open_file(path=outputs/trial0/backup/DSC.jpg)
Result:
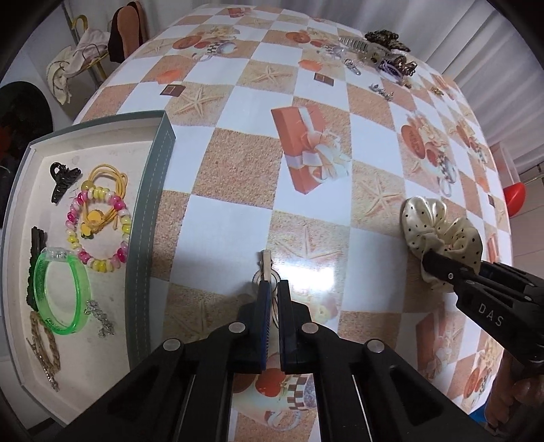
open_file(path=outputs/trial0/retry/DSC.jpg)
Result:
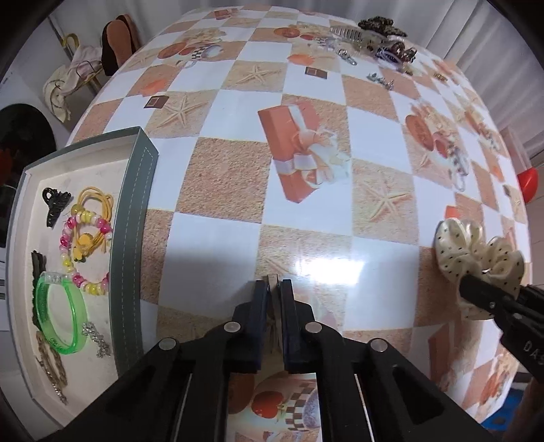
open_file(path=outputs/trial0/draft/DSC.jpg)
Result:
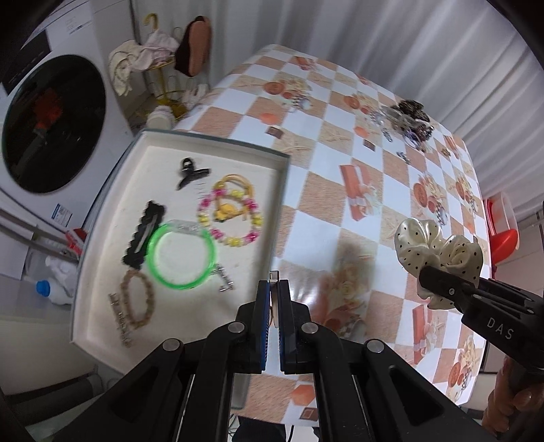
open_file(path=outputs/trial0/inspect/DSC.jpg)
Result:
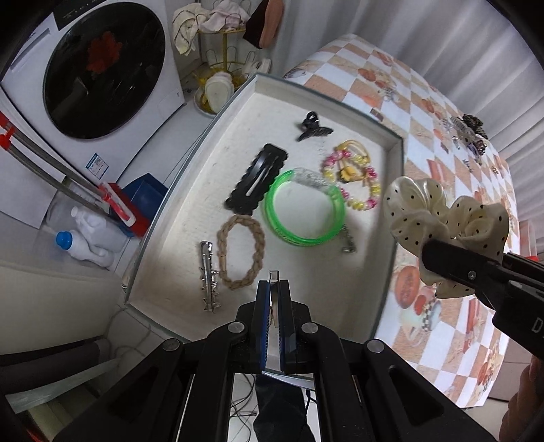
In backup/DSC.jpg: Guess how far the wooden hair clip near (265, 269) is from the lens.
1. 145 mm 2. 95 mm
1. 145 mm
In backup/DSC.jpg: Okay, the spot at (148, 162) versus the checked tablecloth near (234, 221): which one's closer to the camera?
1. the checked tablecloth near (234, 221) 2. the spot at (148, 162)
2. the spot at (148, 162)
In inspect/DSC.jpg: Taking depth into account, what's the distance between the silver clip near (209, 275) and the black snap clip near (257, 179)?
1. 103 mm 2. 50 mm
1. 103 mm
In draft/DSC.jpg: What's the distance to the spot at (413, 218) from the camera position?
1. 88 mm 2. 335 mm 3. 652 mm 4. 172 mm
4. 172 mm
